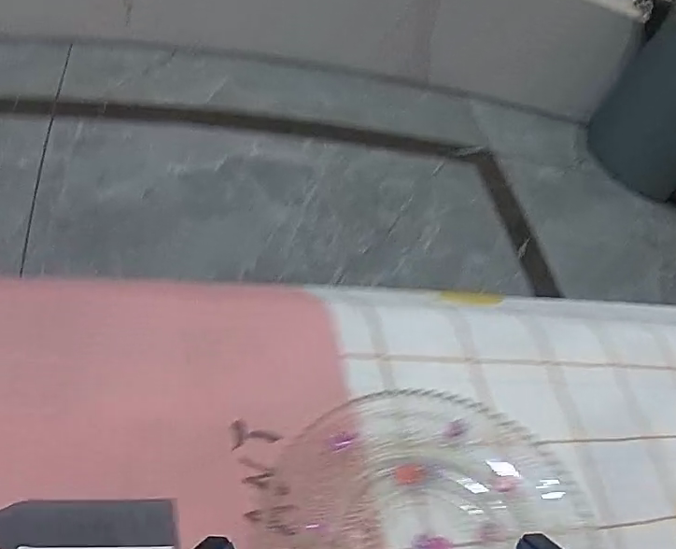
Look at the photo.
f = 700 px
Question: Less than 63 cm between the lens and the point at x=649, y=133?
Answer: No

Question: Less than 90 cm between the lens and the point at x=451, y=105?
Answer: No

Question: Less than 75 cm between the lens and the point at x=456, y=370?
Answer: Yes

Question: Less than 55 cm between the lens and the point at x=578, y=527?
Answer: Yes

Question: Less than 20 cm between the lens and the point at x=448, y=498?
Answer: No

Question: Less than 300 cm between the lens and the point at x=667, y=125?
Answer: Yes

